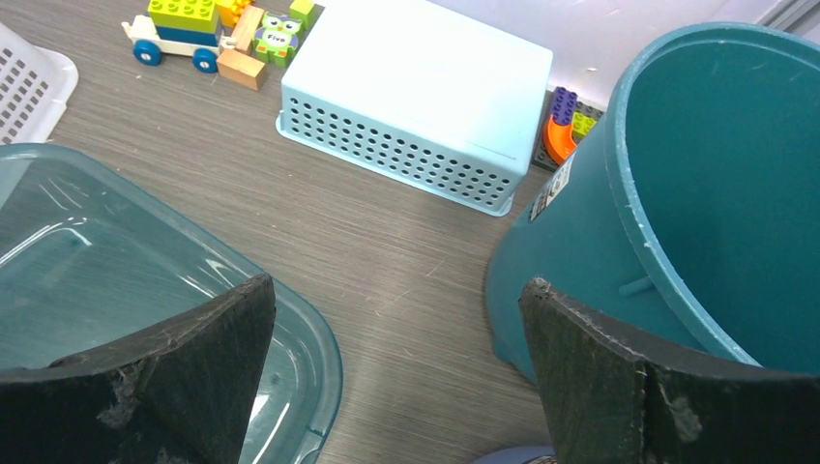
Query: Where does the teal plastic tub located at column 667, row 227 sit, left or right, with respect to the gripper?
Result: Right!
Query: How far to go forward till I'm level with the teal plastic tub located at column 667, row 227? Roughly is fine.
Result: Roughly 19 centimetres ahead of the tips.
